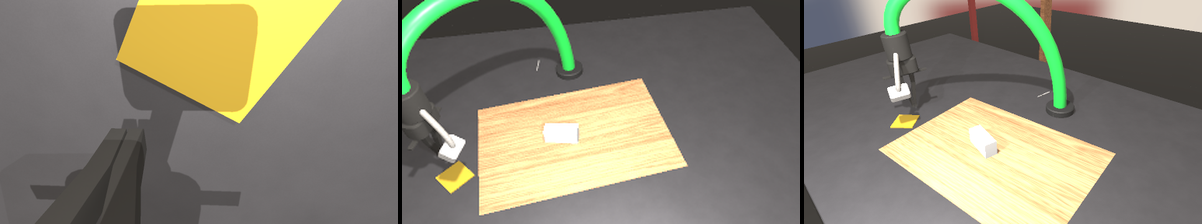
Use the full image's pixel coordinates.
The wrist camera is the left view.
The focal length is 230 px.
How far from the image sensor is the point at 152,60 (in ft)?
0.352

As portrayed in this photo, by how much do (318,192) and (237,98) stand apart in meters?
0.096

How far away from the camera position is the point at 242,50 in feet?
0.337

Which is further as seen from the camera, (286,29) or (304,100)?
(304,100)

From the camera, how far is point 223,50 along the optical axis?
0.339 ft

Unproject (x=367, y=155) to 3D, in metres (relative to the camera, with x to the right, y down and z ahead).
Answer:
(0.101, 0.026, 0.137)

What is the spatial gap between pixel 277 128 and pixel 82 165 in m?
0.126

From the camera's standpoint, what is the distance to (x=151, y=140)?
13.8 centimetres

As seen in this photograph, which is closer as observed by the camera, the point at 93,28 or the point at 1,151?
the point at 93,28

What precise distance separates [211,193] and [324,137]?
0.083 metres

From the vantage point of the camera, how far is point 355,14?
0.315ft

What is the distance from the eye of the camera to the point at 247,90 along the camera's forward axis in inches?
4.47

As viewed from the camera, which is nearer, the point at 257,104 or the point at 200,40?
the point at 200,40

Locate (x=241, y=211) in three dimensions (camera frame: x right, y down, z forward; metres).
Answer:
(0.032, 0.074, 0.171)

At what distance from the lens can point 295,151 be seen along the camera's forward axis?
5.42 inches

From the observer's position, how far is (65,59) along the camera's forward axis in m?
0.112
